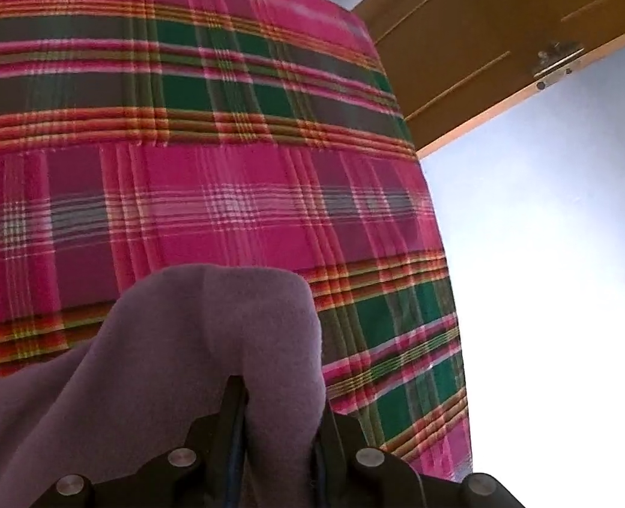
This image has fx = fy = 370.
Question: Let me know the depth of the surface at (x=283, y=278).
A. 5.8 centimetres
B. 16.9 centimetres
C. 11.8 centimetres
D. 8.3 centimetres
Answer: C. 11.8 centimetres

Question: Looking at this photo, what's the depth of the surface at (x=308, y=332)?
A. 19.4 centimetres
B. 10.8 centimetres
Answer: B. 10.8 centimetres

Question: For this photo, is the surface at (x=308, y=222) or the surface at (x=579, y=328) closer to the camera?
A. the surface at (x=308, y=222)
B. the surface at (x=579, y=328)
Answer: A. the surface at (x=308, y=222)

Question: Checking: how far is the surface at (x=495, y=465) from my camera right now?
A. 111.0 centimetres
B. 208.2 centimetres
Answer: A. 111.0 centimetres

